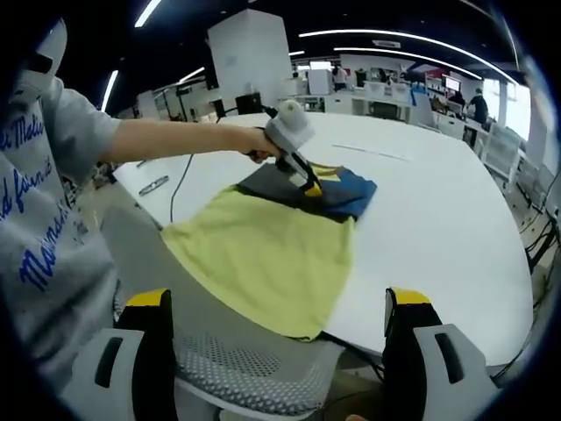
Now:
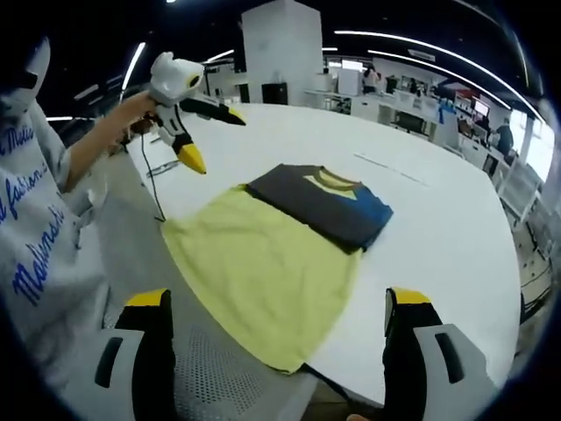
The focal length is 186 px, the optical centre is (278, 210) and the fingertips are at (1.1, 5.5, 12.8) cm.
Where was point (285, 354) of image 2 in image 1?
[301, 323]
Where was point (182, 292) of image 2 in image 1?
[189, 286]
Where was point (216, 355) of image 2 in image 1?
[231, 337]
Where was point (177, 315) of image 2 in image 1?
[177, 313]
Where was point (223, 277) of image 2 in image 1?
[228, 266]
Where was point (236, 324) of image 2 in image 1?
[247, 305]
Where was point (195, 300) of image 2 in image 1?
[203, 291]
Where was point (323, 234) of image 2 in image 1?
[315, 214]
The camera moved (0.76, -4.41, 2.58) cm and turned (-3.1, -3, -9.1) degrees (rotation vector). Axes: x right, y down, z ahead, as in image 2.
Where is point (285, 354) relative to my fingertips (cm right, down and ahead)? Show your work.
Same point in image 1: (301, 323)
Lens distortion: too large to triangulate
Depth ≈ 17.8 cm
Right of the camera ≈ 0.9 cm
Down from the camera ≈ 17.8 cm
From the fingertips = (right, down, depth) - fingertips = (0.9, 17.8, 17.8) - (1.1, 5.5, 12.8) = (-0.2, 12.3, 5.0) cm
Between the fingers? no
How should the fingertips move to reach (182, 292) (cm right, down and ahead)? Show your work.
Same point in image 1: (189, 286)
Lens distortion: too large to triangulate
Depth ≈ 24.6 cm
Right of the camera ≈ -15.2 cm
Down from the camera ≈ 13.0 cm
From the fingertips = (right, down, depth) - fingertips = (-15.2, 13.0, 24.6) - (1.1, 5.5, 12.8) = (-16.3, 7.5, 11.8) cm
Between the fingers? no
